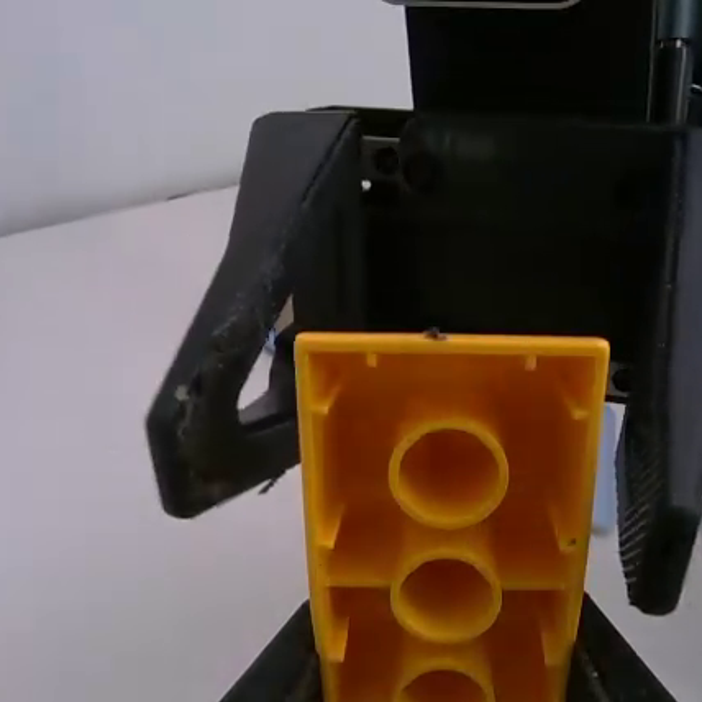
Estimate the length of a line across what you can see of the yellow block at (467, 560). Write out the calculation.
Physical span ≈ 3.3 cm
Endpoints: (307, 560), (586, 560)
Apparent span = 586 - 307 = 279 px
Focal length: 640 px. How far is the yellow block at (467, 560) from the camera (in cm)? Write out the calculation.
Distance = focal length * physical span / apparent span = 640 * 3.3 / 279 = 7.6 cm
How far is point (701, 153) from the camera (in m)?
0.105
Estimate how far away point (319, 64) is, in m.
0.823
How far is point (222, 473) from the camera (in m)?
0.085
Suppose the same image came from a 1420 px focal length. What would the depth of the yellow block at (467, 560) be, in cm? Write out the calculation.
Distance = focal length * physical span / apparent span = 1420 * 3.3 / 279 = 16.8 cm
